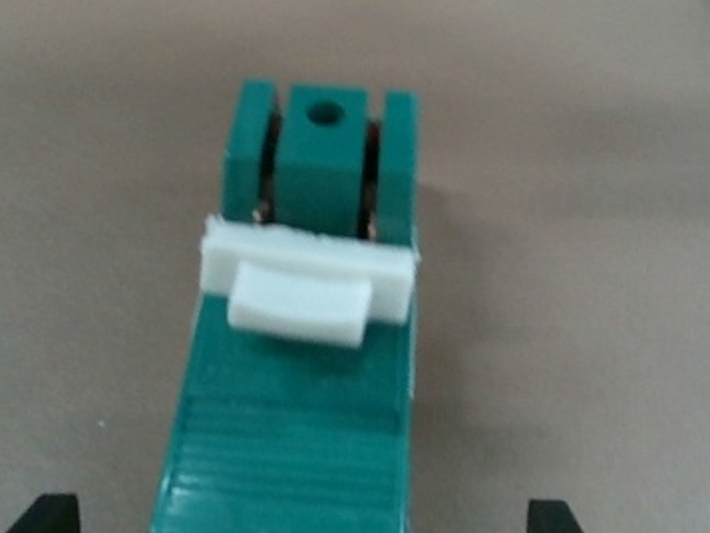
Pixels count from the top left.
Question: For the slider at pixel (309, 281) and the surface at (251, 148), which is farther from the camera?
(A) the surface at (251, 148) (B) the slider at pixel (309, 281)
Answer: (A)

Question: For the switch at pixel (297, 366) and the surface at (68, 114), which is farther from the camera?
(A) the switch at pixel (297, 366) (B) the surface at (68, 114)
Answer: (B)

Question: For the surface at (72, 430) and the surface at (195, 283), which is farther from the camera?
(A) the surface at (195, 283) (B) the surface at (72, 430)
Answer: (A)

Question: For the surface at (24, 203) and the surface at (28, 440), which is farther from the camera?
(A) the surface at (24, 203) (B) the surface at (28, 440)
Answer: (A)

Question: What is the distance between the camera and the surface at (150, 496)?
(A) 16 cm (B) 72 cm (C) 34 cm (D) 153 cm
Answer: (A)

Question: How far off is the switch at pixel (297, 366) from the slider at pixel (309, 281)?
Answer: 2 cm.

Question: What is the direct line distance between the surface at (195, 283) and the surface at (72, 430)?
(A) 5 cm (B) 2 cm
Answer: (A)

